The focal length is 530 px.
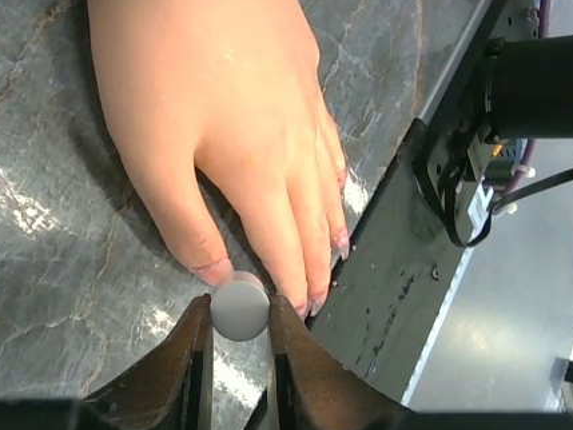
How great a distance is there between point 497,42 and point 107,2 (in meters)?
0.29

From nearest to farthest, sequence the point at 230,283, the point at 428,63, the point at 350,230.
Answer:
the point at 230,283 < the point at 350,230 < the point at 428,63

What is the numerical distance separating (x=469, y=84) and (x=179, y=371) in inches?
11.84

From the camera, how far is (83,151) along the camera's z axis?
15.4 cm

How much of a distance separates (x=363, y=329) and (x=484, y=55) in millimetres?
194

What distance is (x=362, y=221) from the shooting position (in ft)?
0.92

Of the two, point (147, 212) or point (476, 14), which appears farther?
point (476, 14)

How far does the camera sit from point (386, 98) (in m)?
0.29

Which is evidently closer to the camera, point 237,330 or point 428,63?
point 237,330

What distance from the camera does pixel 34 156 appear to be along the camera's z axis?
0.14 m

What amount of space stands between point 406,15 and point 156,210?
200 mm

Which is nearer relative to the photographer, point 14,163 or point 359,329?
point 14,163

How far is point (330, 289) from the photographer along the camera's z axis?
262mm

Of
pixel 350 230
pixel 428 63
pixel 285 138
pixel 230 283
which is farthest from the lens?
pixel 428 63

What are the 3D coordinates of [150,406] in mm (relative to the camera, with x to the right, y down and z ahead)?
(-20, 28, 74)

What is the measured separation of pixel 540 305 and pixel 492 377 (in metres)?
0.13

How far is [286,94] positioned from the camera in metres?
0.17

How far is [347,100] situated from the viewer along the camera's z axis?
10.18 inches

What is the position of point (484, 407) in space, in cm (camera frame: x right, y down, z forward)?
(17.0, 16.7, 45.5)

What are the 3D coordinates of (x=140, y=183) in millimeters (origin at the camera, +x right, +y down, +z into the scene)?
(-43, -9, 153)

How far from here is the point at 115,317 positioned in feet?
0.55

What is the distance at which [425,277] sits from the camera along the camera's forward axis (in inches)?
13.11

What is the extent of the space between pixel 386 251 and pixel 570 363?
515 millimetres
